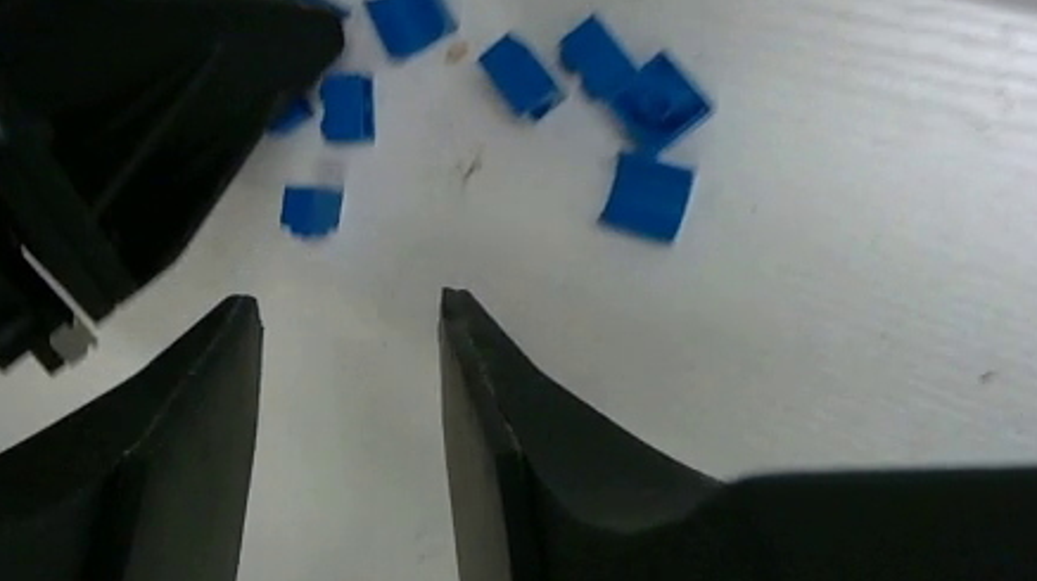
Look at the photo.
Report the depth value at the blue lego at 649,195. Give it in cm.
Roughly 19.4cm
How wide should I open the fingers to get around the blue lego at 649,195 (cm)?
Roughly 1.6cm
